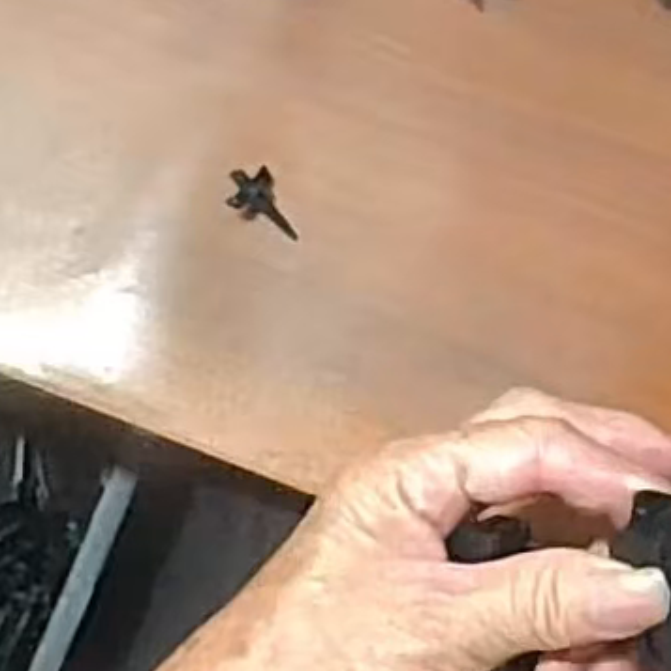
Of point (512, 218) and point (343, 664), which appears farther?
point (512, 218)

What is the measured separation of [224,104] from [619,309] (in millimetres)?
152

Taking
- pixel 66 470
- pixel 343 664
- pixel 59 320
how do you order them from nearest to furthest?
pixel 343 664 → pixel 59 320 → pixel 66 470

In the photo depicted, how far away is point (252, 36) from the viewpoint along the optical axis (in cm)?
42.2

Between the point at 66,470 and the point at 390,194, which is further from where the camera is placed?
the point at 66,470

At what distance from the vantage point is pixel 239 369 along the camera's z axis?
0.400 metres

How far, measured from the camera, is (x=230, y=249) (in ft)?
1.335

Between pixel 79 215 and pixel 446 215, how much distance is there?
123 millimetres

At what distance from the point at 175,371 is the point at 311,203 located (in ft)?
0.239

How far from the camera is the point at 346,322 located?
0.406 metres

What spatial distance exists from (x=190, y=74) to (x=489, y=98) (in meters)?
0.104

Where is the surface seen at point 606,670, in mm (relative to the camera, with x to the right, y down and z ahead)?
(68, 84, 294)

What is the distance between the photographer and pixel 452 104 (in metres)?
0.425

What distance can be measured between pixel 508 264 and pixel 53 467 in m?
0.418

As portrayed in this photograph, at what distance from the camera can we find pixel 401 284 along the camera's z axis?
410mm

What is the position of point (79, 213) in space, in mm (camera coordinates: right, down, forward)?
(-84, -40, 409)

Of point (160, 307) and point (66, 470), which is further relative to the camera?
point (66, 470)

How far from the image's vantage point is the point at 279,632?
26.4cm

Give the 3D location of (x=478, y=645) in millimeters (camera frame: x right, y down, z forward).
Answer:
(32, 69, 262)

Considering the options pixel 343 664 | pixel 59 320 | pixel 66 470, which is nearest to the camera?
pixel 343 664

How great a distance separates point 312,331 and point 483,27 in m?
0.127

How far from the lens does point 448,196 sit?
416 mm

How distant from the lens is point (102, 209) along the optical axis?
409 millimetres
